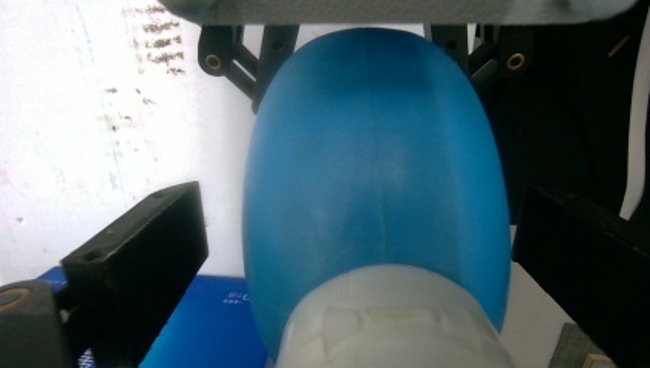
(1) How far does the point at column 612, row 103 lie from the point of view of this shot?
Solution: about 327 mm
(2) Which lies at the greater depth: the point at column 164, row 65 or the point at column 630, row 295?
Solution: the point at column 164, row 65
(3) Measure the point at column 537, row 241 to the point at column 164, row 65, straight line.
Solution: about 278 mm
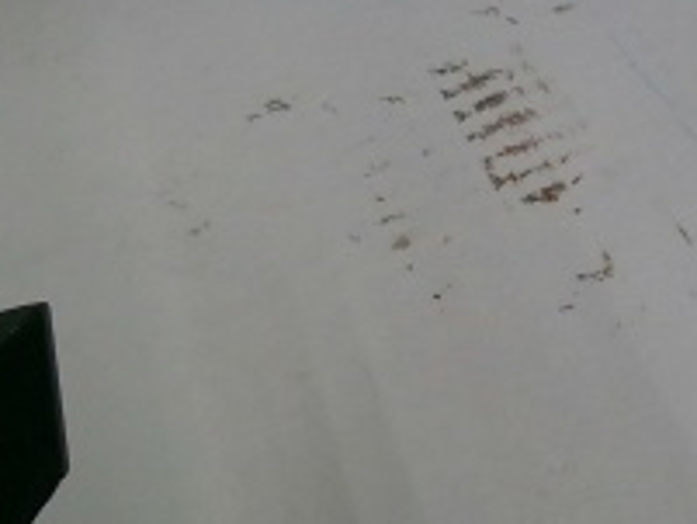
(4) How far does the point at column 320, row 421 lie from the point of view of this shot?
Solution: about 221 mm
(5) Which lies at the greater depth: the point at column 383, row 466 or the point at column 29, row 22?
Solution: the point at column 29, row 22
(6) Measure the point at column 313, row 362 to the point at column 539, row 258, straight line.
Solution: about 82 mm
